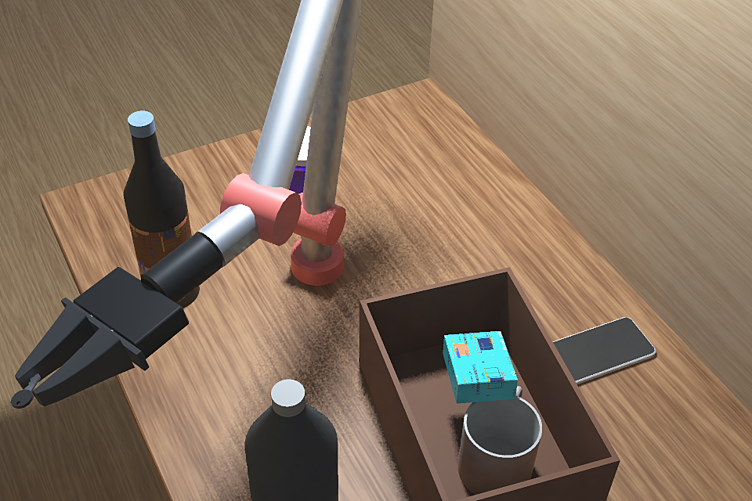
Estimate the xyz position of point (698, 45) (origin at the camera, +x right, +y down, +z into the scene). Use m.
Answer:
(0.367, -0.234, 1.137)

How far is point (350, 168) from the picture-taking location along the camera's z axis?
5.197ft

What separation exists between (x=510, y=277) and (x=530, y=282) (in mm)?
166

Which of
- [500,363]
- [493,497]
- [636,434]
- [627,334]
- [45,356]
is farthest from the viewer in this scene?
[627,334]

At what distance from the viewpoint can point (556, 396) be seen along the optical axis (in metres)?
1.19

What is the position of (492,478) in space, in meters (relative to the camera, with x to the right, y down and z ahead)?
(0.132, 0.259, 1.135)

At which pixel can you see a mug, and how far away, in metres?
(499, 437), 1.222 metres

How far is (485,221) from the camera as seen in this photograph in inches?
59.22

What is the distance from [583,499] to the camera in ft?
3.64

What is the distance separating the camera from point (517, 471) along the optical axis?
3.699 ft

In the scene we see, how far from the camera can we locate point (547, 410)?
1229 mm

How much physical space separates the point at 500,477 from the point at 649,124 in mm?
482

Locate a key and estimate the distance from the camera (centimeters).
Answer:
(25, 394), 88.2 centimeters

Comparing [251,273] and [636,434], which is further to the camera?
[251,273]

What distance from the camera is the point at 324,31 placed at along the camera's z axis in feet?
3.46

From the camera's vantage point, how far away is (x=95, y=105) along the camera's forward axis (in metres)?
2.69

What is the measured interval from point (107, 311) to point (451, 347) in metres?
0.43

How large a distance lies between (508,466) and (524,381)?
192 millimetres

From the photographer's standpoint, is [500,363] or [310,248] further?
[310,248]
